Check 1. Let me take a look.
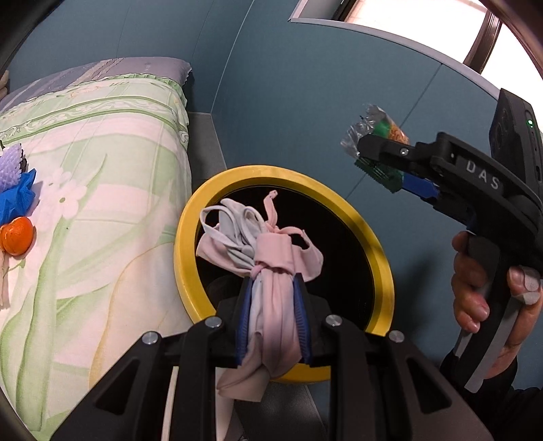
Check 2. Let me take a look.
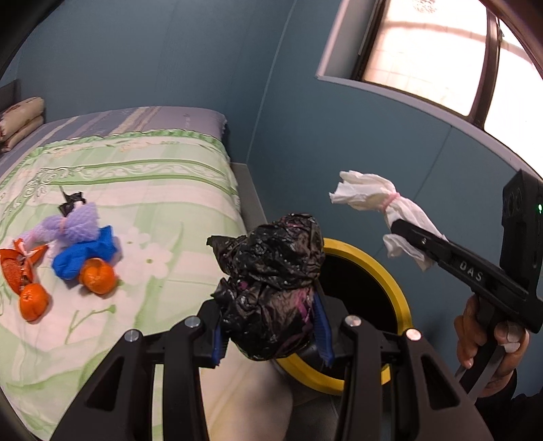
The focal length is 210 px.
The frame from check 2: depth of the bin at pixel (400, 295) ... 0.318 metres
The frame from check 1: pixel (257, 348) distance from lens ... 0.090 metres
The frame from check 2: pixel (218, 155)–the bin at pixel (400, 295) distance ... 0.627 metres
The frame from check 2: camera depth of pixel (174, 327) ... 0.070 metres
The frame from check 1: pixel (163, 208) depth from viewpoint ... 0.231 metres
